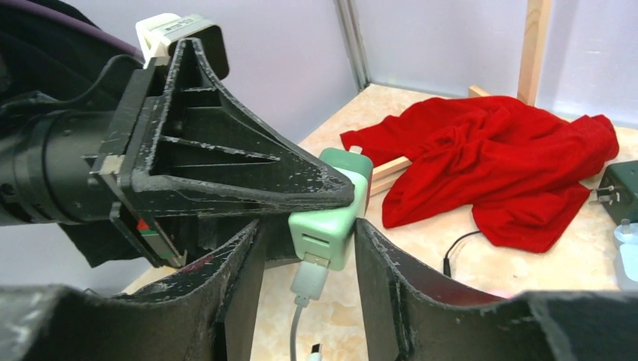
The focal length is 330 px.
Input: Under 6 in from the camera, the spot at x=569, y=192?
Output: no
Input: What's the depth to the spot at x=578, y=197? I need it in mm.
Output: 390
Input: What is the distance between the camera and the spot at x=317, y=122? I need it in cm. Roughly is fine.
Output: 78
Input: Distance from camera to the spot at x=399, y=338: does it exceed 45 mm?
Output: yes
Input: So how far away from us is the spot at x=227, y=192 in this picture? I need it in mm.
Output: 122
